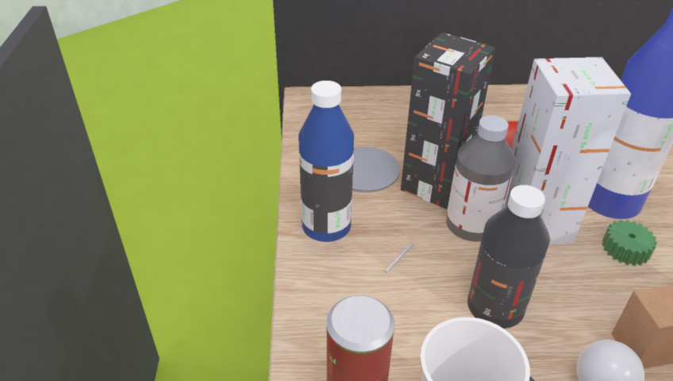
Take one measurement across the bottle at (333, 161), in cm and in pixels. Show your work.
Actual span ≈ 5.7 cm
Edges: (299, 161), (352, 161)
Span in pixels = 352 - 299 = 53 px
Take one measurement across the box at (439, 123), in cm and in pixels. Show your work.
Actual span ≈ 20.5 cm
Edges: (424, 200), (458, 36)
Span in pixels = √((458 - 424)² + (200 - 36)²) = 167 px
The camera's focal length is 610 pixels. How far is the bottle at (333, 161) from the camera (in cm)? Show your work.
Depth = focal length · actual span / span in pixels = 610 · 5.7 / 53 = 65.6 cm
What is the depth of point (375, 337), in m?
0.456
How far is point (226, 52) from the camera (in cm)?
264.6
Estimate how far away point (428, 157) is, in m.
0.728
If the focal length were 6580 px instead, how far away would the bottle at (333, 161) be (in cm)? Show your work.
Depth = focal length · actual span / span in pixels = 6580 · 5.7 / 53 = 707.7 cm
